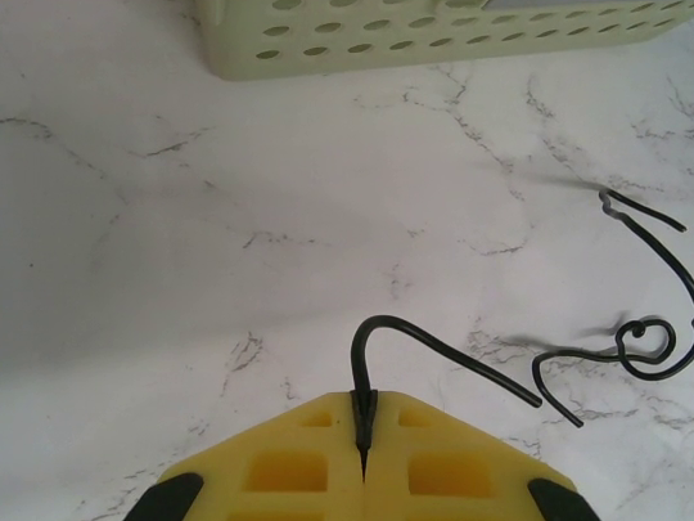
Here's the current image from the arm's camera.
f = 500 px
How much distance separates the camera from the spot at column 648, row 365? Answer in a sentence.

The depth is 8.3 inches.

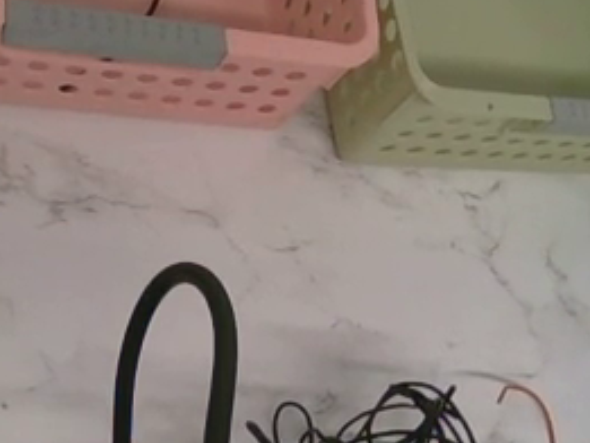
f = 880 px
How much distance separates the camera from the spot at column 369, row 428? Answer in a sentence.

The depth is 14.8 inches.

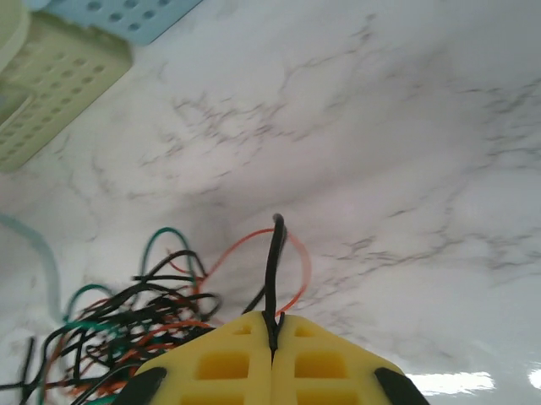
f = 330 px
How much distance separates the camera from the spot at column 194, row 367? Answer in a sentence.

The depth is 2.6 inches.

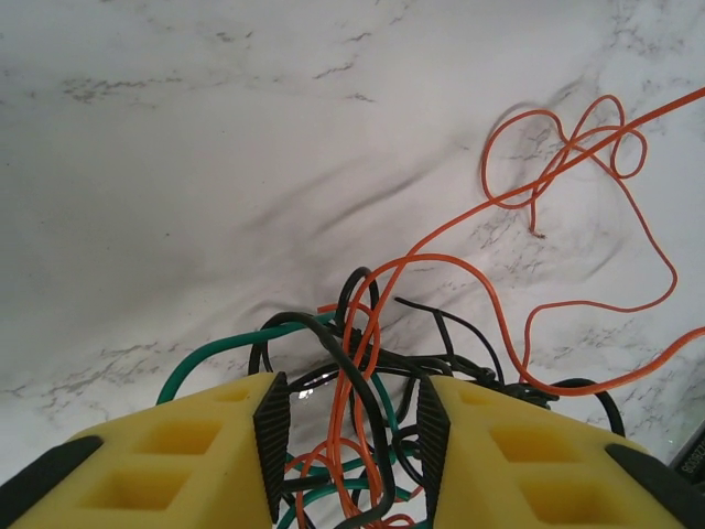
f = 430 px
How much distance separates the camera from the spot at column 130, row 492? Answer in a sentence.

The depth is 2.4 inches.

